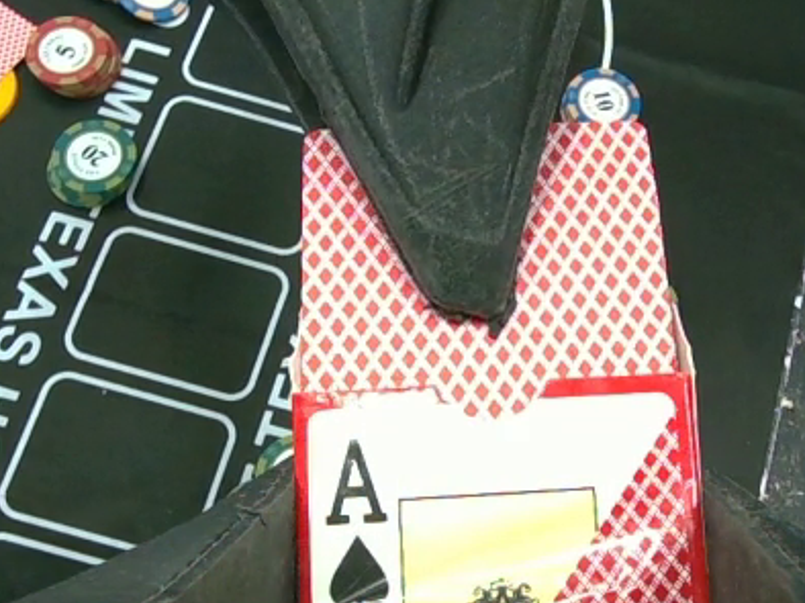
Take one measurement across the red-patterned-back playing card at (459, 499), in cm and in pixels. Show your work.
Actual span ≈ 6.3 cm
Edges: (298, 505), (700, 492)
Apparent span = √((700 - 298)² + (505 - 492)²) = 402 px
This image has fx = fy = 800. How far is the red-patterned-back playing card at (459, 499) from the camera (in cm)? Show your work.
Depth = focal length · actual span / apparent span = 800 · 6.3 / 402 = 12.5 cm
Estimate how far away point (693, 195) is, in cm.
43.9
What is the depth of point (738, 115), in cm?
45.5
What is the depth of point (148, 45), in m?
0.43
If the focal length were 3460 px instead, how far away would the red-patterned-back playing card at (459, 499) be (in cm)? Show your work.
Depth = focal length · actual span / apparent span = 3460 · 6.3 / 402 = 54.2 cm
